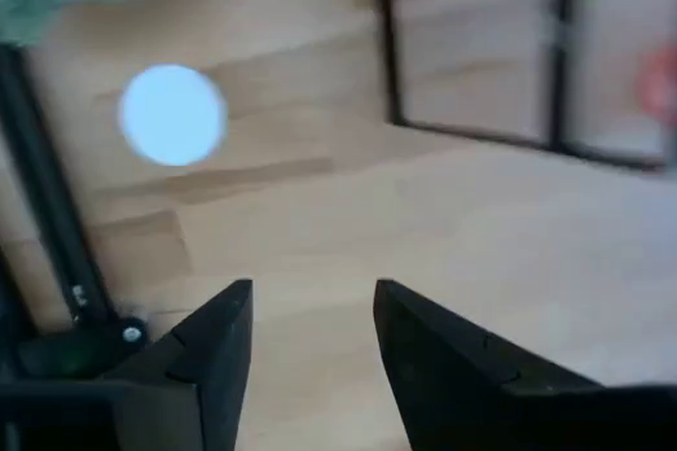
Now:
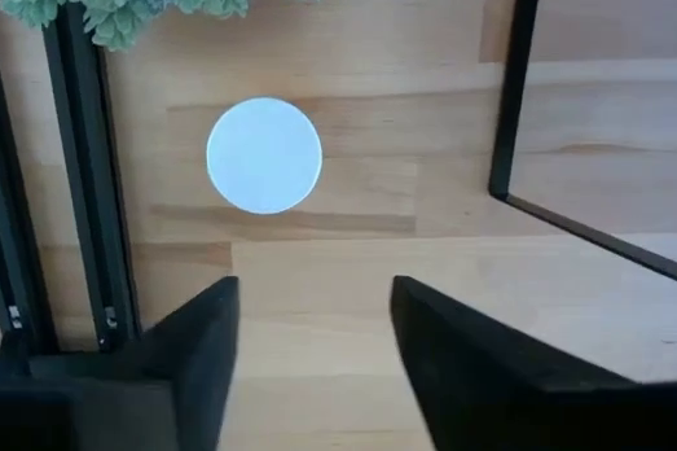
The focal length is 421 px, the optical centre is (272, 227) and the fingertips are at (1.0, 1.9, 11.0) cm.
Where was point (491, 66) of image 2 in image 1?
[366, 11]
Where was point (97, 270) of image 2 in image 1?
[59, 256]
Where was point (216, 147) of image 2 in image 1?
[141, 123]
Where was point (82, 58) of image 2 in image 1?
[2, 64]
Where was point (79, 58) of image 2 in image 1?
out of view
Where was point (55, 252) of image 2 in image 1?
[16, 247]
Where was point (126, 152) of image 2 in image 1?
[64, 144]
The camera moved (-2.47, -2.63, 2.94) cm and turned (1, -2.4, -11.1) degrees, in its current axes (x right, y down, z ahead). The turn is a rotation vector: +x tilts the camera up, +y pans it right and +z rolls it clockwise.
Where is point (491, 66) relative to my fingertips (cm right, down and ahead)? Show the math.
Match in image 1: (366, 11)
Lens distortion: small
Corrected for the turn = (366, 11) rotated by (-1, 2.4, 11.1) degrees = (423, 41)
Disparity in x = 423 − 491 = -68 px
Pixels from centre = 423 − 272 = 151 px
Depth = (focal length × move right − pixels from centre × move ahead) / disparity = (421 × (-2.47) − 151 × 2.94) / (-68) = (-1039.87 − 443.94) / (-68) = -1483.81 / (-68) = 21.8 cm
Right of the camera ≈ 11.5 cm
Down from the camera ≈ -8.4 cm
From the fingertips = (right, down, depth) − fingertips = (11.5, -8.4, 21.8) − (1.0, 1.9, 11.0) = (10.5, -10.3, 10.8) cm
Is that point where the fingertips would close? no
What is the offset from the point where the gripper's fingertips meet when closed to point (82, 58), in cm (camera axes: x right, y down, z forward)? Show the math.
Match in image 1: (2, 64)
Lens distortion: small
Corrected for the turn = (2, 64) rotated by (-1, 2.4, 11.1) degrees = (62, 30)
Disparity in y = 30 − 58 = -28 px
Pixels from centre = 30 − 227 = -197 px
Depth = (focal length × move down − pixels from centre × move ahead) / disparity = (421 × (-2.63) − (-197) × 2.94) / (-28) = (-1107.23 − (-579.18)) / (-28) = -528.05 / (-28) = 18.9 cm
Right of the camera = (x − centre x) × depth / focal length = (82 − 272) × 18.9 / 421 = -8.5 cm
Down from the camera = (y − centre y) × depth / focal length = (58 − 227) × 18.9 / 421 = -7.6 cm
From the fingertips = (right, down, depth) − fingertips = (-8.5, -7.6, 18.9) − (1.0, 1.9, 11.0) = (-9.5, -9.5, 7.9) cm
Is that point where the fingertips would close? no
